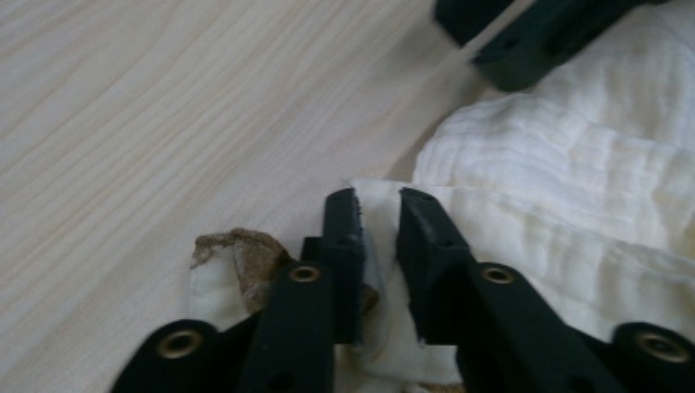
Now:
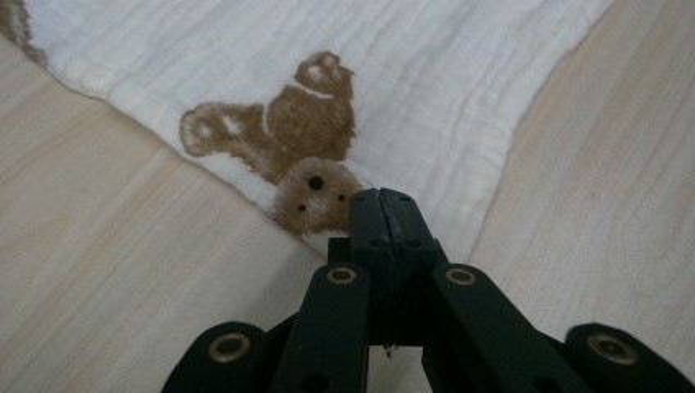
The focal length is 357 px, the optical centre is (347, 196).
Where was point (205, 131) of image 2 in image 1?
out of view
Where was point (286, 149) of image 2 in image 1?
out of view
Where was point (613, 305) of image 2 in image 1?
out of view
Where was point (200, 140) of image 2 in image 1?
out of view
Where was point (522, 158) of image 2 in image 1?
out of view
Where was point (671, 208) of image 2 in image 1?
out of view
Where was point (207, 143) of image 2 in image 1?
out of view
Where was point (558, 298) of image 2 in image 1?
out of view
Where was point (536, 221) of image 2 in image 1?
out of view
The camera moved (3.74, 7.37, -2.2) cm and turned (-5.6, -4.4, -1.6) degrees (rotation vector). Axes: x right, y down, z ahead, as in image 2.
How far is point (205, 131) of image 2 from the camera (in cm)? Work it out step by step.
In image 1: out of view, so can't triangulate
Depth by eye ≈ 13.4 cm
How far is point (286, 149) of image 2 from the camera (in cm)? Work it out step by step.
In image 1: out of view, so can't triangulate
Depth by eye ≈ 13.1 cm
